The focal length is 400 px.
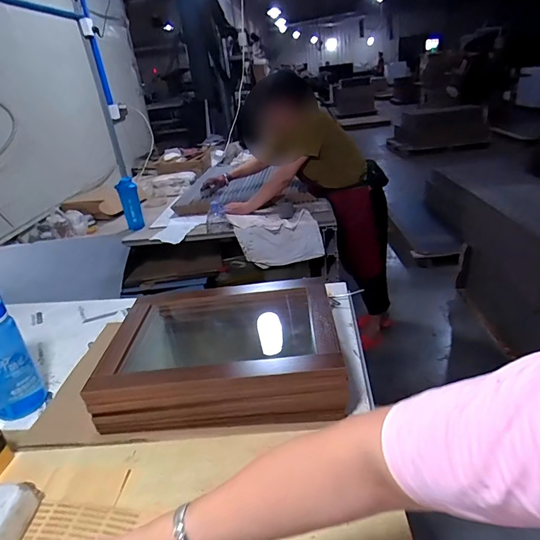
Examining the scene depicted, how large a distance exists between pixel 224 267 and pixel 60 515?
1626 mm

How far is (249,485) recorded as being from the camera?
1.135 feet

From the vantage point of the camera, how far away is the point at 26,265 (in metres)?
1.481

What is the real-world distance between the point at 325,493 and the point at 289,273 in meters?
1.880

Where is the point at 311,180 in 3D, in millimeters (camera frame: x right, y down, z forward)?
(201, -438, 1970)

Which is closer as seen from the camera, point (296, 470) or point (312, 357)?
point (296, 470)

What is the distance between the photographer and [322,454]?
1.088ft

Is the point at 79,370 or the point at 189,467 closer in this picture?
the point at 189,467

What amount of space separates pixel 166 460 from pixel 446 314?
227.8 cm

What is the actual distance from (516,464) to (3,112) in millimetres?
2169

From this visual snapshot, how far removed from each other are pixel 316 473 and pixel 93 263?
5.218 ft

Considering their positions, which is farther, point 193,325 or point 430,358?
point 430,358

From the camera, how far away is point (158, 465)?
70.0cm

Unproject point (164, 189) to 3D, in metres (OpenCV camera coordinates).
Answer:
(-0.645, -0.491, 2.454)

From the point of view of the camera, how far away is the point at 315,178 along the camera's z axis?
1931 mm

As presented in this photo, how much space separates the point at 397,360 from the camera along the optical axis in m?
2.275

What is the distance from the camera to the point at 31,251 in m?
1.485

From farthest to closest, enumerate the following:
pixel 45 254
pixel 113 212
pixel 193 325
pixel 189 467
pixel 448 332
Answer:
pixel 448 332, pixel 113 212, pixel 45 254, pixel 193 325, pixel 189 467

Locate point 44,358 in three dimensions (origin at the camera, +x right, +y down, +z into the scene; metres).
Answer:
(-0.602, 0.237, 1.071)

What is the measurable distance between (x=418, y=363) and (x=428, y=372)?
0.068 metres

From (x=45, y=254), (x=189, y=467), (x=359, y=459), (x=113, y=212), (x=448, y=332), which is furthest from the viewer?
(x=448, y=332)

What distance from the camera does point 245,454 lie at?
0.710 m

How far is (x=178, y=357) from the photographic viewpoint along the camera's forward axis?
1.008 m
